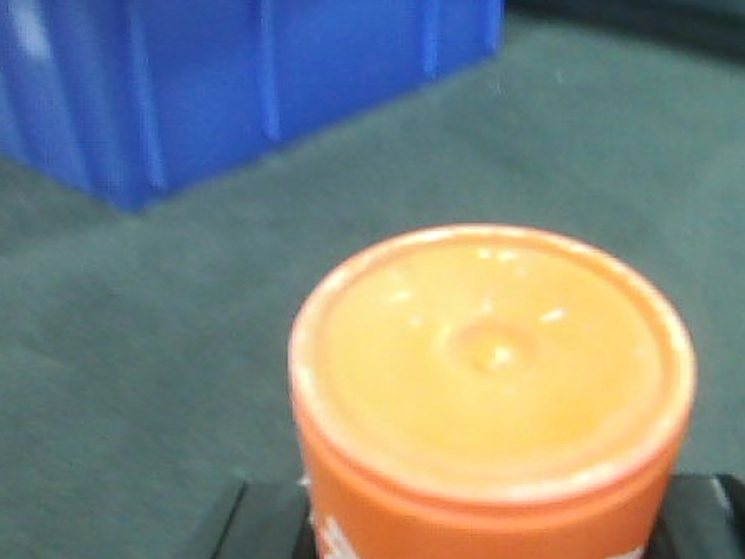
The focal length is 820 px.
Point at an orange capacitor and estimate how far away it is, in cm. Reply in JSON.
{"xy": [494, 388], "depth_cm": 8.4}
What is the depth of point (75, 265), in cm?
47.3
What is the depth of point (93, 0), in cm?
44.8
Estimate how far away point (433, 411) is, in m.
0.080
